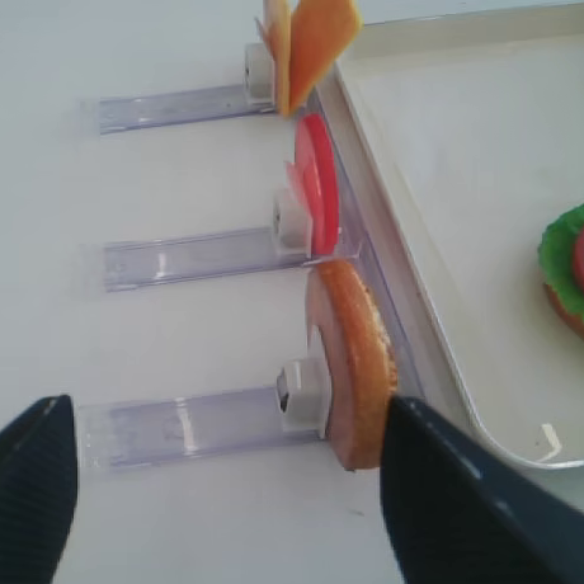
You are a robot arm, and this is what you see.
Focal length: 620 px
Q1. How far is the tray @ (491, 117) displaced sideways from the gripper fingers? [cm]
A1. The lateral move that lines the hand up with the tray @ (491, 117) is 20.0 centimetres to the right.

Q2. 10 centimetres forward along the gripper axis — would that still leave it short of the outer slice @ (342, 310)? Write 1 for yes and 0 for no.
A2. 1

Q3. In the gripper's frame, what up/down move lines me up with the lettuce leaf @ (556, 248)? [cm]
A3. For the arm to point straight at the lettuce leaf @ (556, 248), its up/down shift in the tool frame is 4.6 centimetres down.

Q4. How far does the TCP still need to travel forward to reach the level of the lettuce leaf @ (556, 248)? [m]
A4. Along the gripper's pointing direction, the lettuce leaf @ (556, 248) lies ahead of the fingertips by 0.240 metres.

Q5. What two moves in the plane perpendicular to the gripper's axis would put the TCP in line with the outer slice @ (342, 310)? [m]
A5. The sideways and vertical offset from the gripper's axis to the outer slice @ (342, 310) is 0.049 metres to the right and 0.035 metres down.

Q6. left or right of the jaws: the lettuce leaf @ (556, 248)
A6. Aligning the TCP with the lettuce leaf @ (556, 248) requires a shift to the right.

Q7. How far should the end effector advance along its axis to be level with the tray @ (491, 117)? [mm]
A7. The axial distance from the jaws to the tray @ (491, 117) is 368 millimetres.

